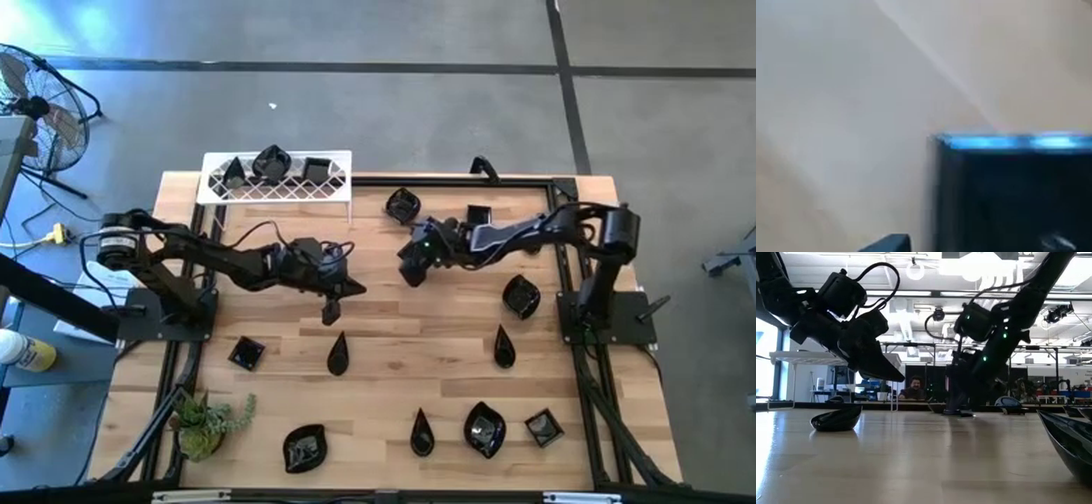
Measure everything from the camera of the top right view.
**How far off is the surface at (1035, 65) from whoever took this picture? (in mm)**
132 millimeters.

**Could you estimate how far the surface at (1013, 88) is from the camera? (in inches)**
5.2 inches.

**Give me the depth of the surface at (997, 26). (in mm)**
140 millimeters.

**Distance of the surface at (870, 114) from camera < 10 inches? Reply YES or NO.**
YES.

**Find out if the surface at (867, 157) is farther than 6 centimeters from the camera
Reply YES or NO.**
YES.

